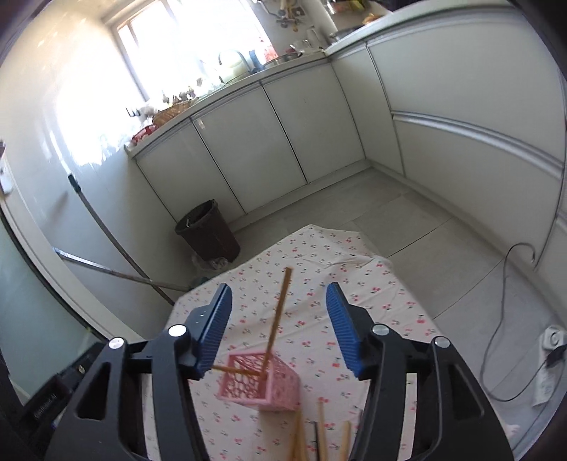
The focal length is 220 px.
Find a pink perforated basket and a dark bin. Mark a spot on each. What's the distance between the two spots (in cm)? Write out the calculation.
Pink perforated basket: pixel (276, 393), depth ~ 22.3 cm
Dark bin: pixel (203, 228), depth ~ 97.9 cm
Offset in the image plane ~ 41.8 cm
Depth offset = 97.9 - 22.3 = 75.6 cm
Total distance = sqrt(offset in the image plane**2 + depth offset**2) = sqrt(41.8**2 + 75.6**2) = 86.4 cm
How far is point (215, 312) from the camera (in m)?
0.092
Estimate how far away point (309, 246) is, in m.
0.535
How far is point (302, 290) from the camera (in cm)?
43.5
